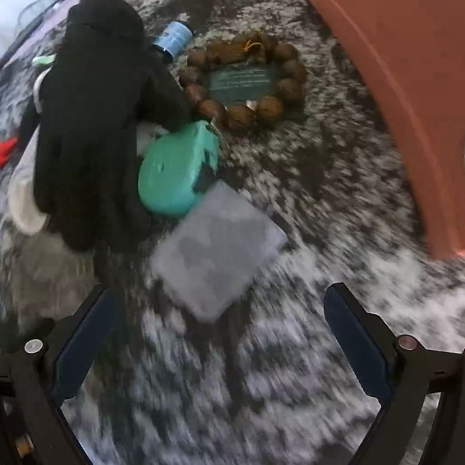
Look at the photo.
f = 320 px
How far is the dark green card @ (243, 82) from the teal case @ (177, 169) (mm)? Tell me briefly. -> roughly 92 mm
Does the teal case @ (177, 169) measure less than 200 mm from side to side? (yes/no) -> yes
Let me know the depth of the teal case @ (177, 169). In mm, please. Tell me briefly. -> Around 217 mm.
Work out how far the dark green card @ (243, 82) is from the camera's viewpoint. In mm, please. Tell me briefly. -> Maybe 242 mm.
